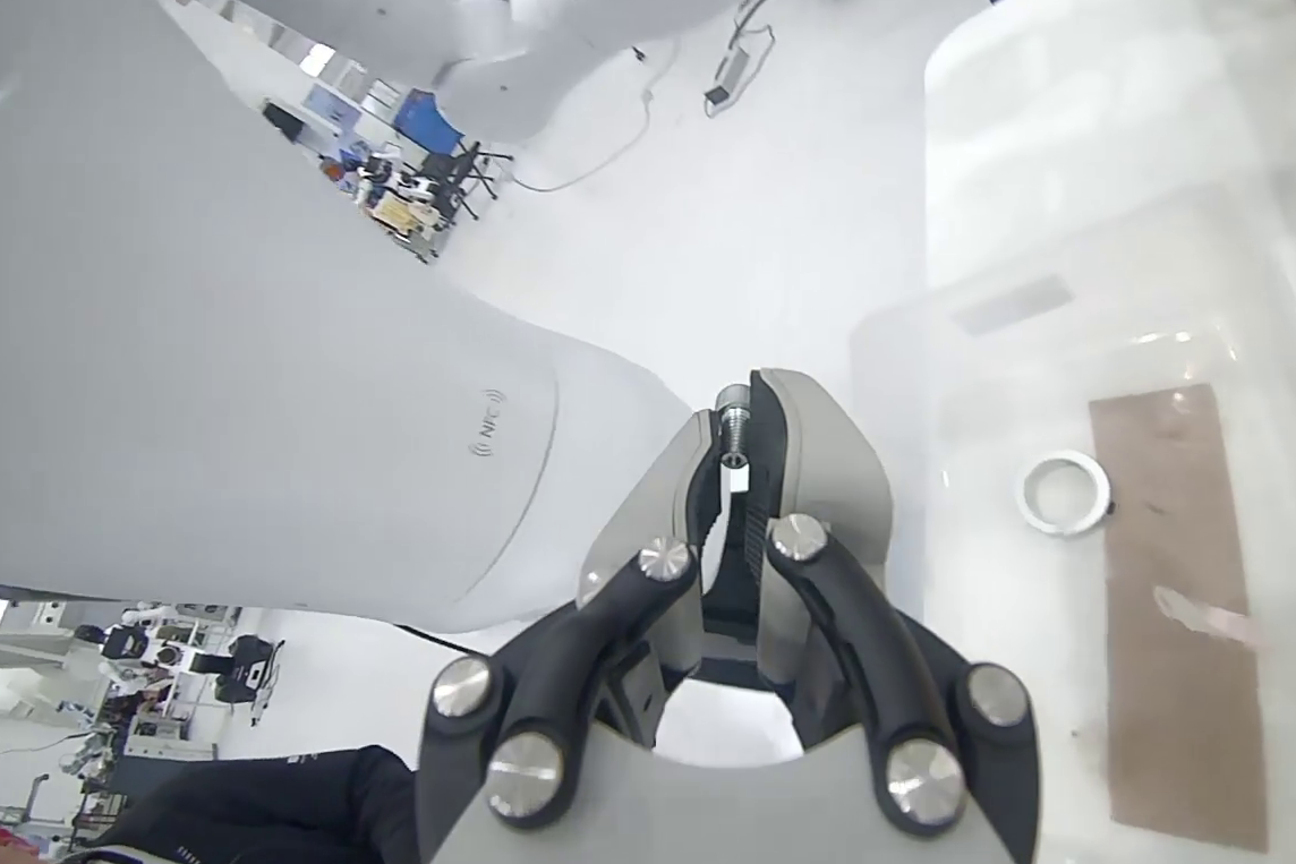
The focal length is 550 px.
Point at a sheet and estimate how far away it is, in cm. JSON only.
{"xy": [1181, 728], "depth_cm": 23.9}
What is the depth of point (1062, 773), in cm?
26.2
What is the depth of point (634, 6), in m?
0.37
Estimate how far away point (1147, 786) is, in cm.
23.9
